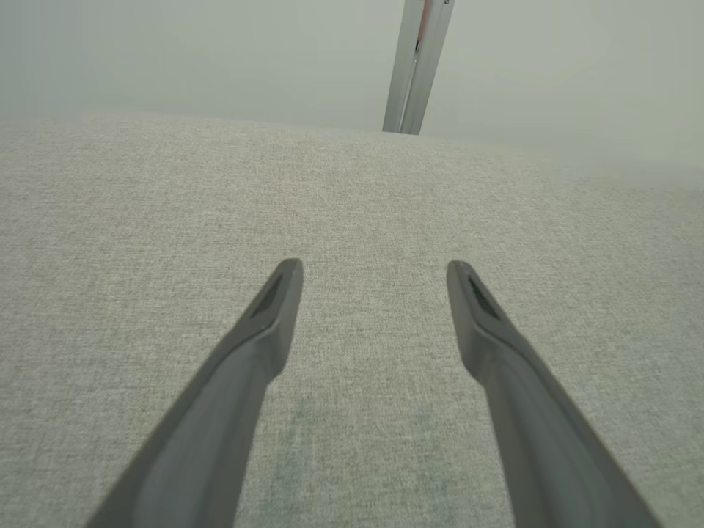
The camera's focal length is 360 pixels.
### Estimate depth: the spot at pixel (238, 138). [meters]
0.308

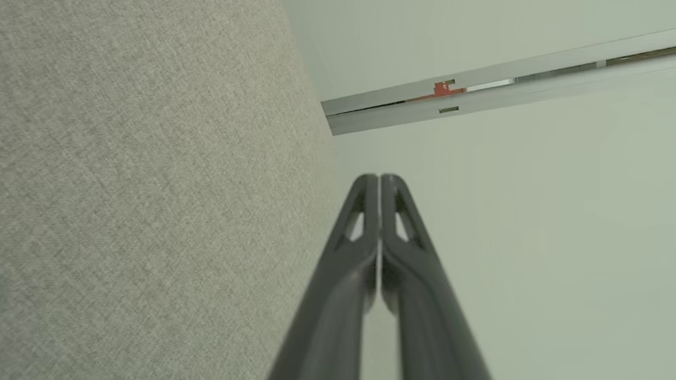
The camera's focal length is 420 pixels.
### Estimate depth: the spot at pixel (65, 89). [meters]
0.163

